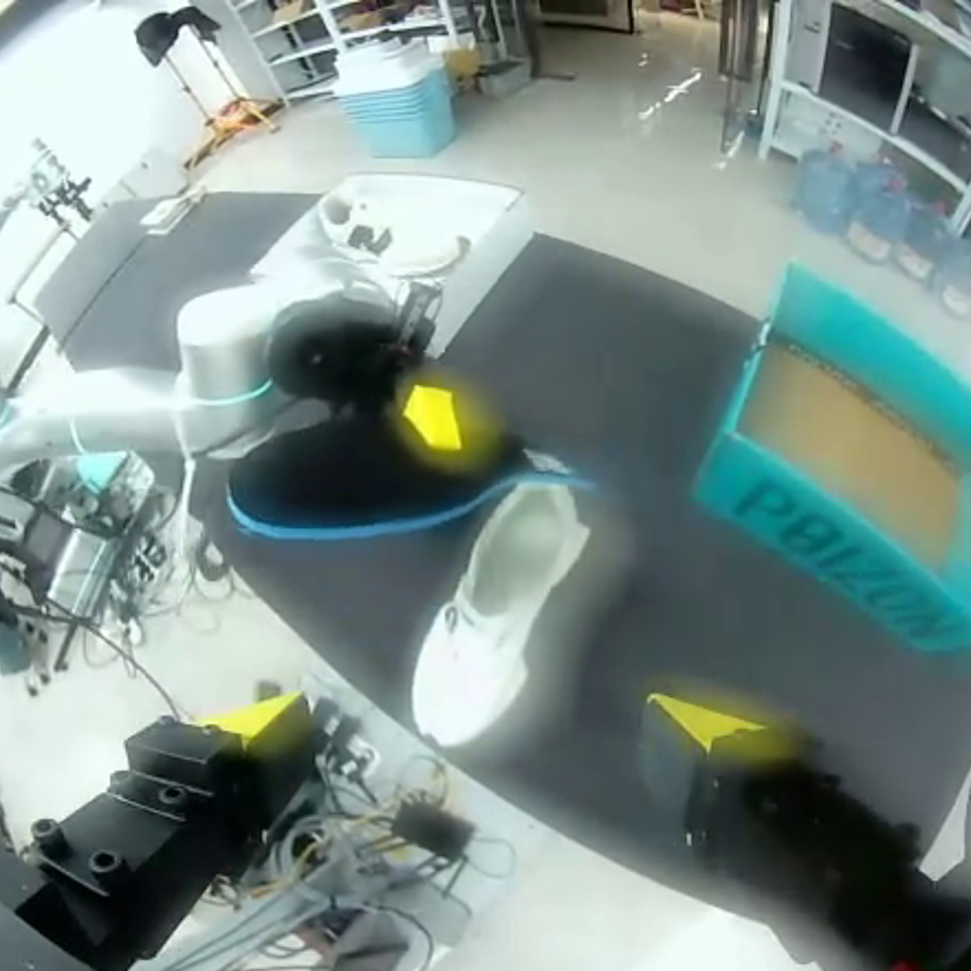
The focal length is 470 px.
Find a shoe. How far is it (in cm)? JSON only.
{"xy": [494, 661], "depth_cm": 41.6}
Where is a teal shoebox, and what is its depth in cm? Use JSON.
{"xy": [758, 489], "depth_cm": 38.7}
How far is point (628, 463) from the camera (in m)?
0.52
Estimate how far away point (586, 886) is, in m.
0.95
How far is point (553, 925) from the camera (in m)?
0.92
